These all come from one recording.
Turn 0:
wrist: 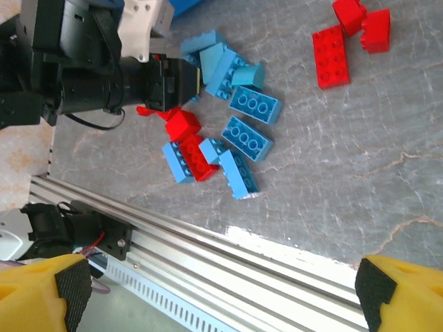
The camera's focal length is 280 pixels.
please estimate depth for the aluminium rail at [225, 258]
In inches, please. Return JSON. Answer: {"result_in": 15.7}
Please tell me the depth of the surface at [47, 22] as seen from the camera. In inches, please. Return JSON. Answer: {"result_in": 8.4}
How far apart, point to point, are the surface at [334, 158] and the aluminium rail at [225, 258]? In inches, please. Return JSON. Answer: {"result_in": 8.0}
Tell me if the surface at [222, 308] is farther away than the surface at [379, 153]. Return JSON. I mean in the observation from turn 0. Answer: {"result": true}
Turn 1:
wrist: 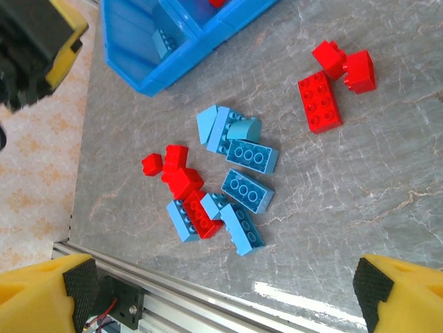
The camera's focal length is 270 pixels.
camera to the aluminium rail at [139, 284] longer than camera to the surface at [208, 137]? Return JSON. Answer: {"result": true}
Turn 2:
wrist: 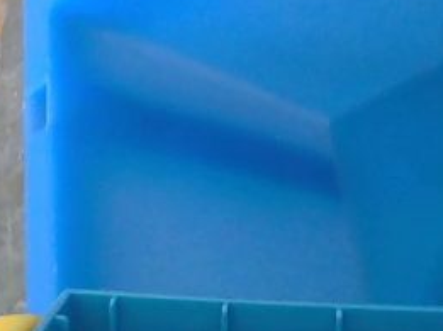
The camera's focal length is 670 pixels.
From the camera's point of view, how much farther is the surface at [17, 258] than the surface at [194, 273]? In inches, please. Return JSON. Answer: {"result_in": 8.1}
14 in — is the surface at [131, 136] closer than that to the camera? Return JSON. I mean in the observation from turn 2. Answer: {"result": true}
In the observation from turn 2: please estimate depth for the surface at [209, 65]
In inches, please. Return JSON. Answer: {"result_in": 7.2}
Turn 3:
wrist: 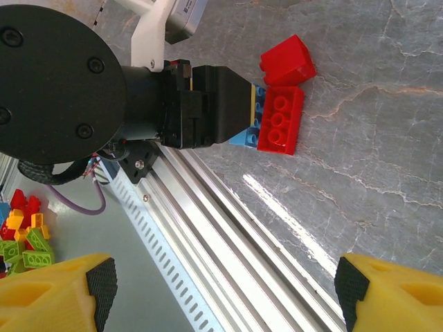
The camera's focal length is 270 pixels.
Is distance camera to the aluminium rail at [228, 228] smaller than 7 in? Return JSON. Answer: {"result": false}
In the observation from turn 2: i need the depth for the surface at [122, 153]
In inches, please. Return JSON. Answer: {"result_in": 6.2}
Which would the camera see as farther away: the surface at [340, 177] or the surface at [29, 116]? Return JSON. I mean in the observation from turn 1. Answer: {"result": "surface at [29, 116]"}
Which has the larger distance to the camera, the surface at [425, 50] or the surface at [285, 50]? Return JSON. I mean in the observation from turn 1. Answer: {"result": "surface at [285, 50]"}
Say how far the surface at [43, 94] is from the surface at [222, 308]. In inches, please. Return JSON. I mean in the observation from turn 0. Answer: {"result_in": 13.7}
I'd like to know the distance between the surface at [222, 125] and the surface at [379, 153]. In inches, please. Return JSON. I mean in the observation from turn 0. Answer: {"result_in": 8.1}
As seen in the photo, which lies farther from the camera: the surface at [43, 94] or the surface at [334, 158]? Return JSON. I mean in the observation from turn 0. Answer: {"result": "surface at [334, 158]"}
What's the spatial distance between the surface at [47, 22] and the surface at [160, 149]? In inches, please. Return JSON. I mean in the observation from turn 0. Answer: {"result_in": 10.9}
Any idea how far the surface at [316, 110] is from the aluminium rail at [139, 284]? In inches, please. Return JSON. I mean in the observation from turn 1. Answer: {"result_in": 16.4}
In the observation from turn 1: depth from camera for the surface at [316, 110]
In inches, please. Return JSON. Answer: {"result_in": 11.8}
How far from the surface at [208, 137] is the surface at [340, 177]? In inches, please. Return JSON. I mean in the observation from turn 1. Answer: {"result_in": 7.2}
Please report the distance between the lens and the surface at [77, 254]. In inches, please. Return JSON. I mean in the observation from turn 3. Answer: {"result_in": 19.4}
